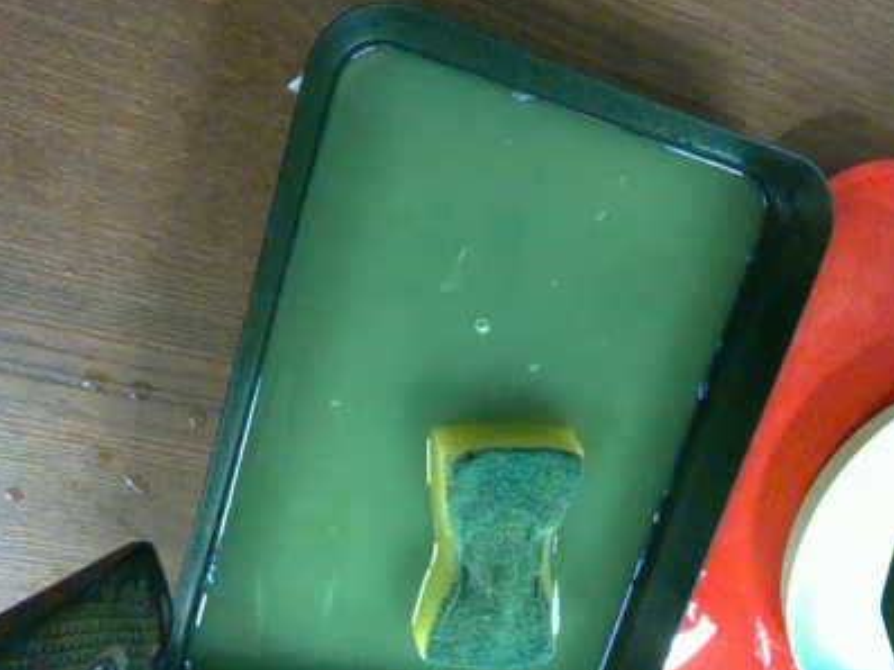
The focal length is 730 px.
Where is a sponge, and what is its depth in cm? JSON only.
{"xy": [508, 468], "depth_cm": 26.7}
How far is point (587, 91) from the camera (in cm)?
25.1
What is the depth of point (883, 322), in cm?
32.5
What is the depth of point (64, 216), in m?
0.243
